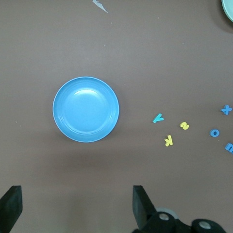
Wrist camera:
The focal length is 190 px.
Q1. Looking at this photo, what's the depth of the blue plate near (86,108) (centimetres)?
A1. 58 centimetres.

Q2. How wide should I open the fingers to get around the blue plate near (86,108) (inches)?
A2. 8 inches.

